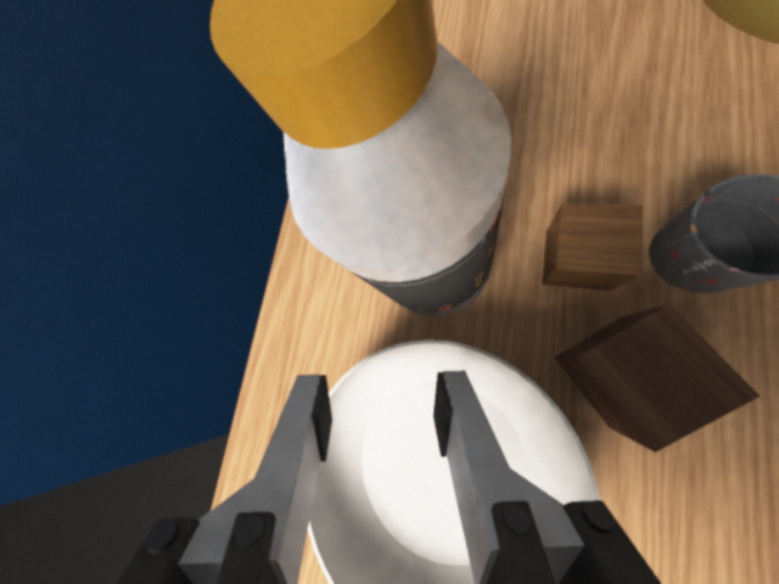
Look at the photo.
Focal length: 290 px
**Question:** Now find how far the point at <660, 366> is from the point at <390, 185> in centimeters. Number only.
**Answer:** 10.0

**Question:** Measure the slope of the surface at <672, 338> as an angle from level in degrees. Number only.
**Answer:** 0

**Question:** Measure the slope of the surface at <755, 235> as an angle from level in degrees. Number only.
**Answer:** 85

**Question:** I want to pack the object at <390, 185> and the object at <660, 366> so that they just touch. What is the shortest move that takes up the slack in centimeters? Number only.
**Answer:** 4.1

